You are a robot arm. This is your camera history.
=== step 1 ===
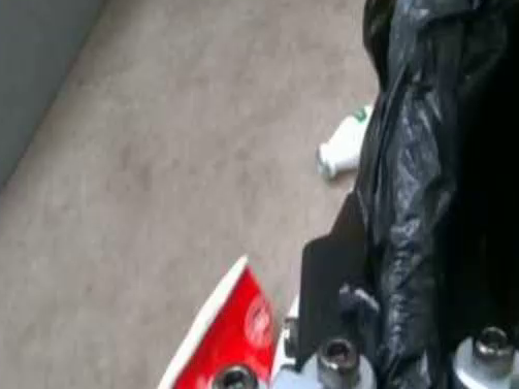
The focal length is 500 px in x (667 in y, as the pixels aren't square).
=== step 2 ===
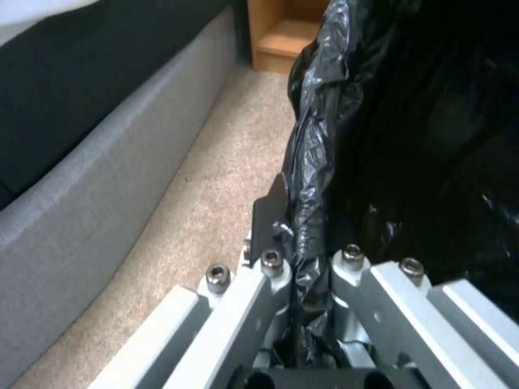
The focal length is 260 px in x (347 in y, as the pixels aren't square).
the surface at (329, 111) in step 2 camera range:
11 centimeters
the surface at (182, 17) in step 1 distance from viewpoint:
96 centimeters
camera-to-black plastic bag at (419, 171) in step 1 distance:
11 centimeters
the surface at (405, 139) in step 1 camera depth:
11 centimeters
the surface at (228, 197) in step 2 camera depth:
58 centimeters
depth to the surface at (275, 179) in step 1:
65 centimeters
